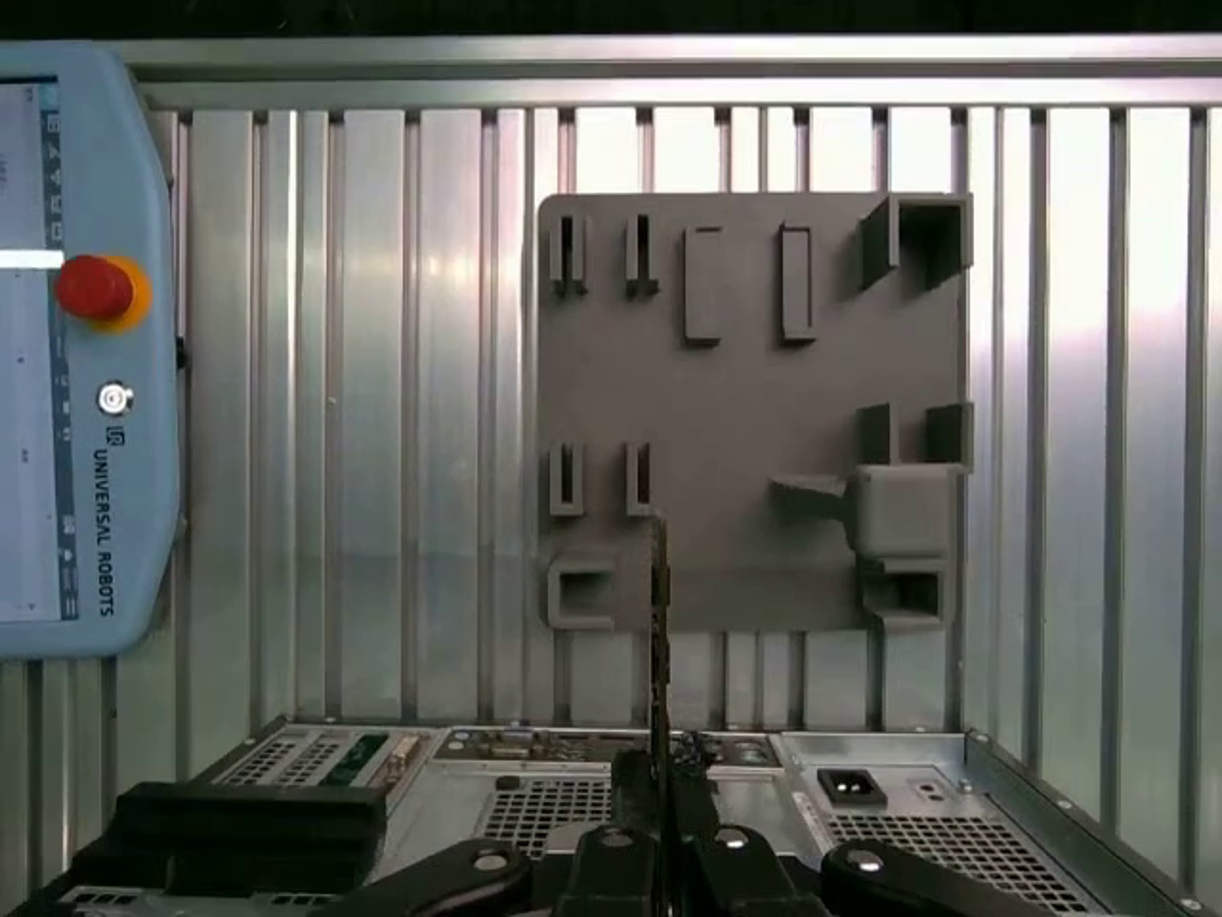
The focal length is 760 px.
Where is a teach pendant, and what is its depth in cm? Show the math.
Location: (75, 346)
Opposite edges: (90, 44), (90, 656)
Span in the image = 656 - 44 = 612 px
Actual span ~ 28.9 cm
Distance from the camera = focal length * actual span / span in the image = 760 * 28.9 / 612 = 35.9 cm
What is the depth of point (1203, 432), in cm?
37.4
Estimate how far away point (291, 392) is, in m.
0.384
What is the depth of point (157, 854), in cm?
23.7
